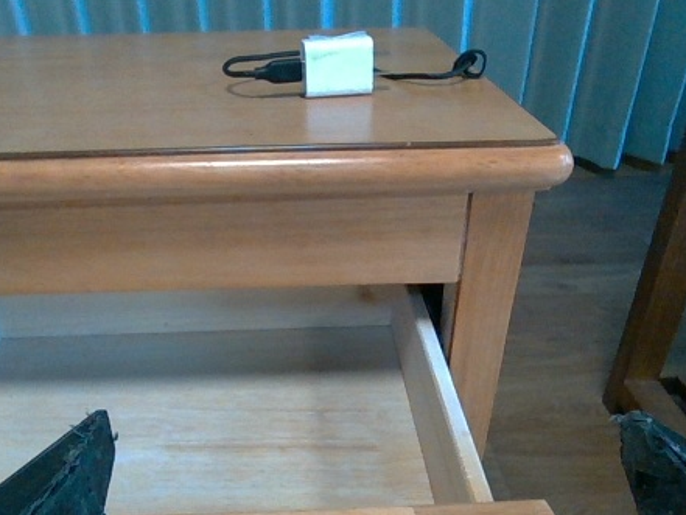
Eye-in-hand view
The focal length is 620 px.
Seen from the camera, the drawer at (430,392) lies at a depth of 37.7 centimeters.
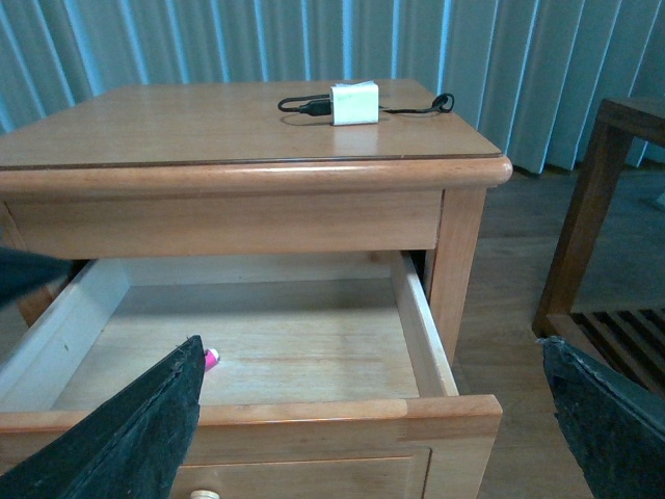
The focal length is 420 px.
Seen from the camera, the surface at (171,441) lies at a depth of 8.3 centimeters.
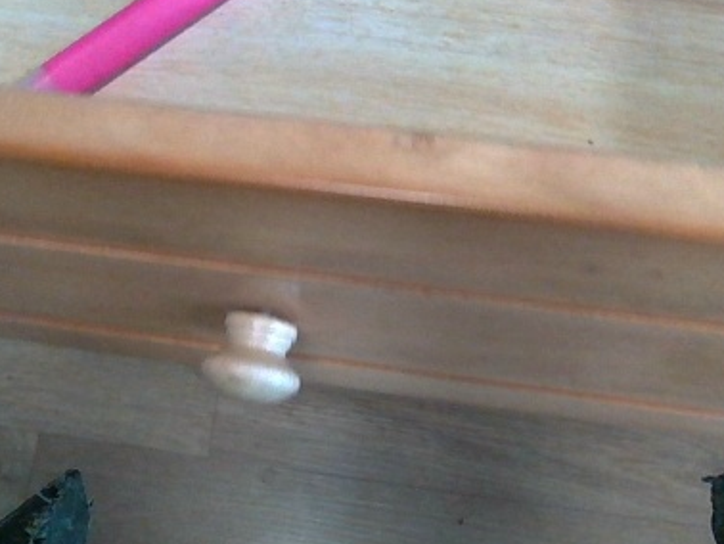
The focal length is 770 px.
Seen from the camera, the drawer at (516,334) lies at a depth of 17.9 centimeters.
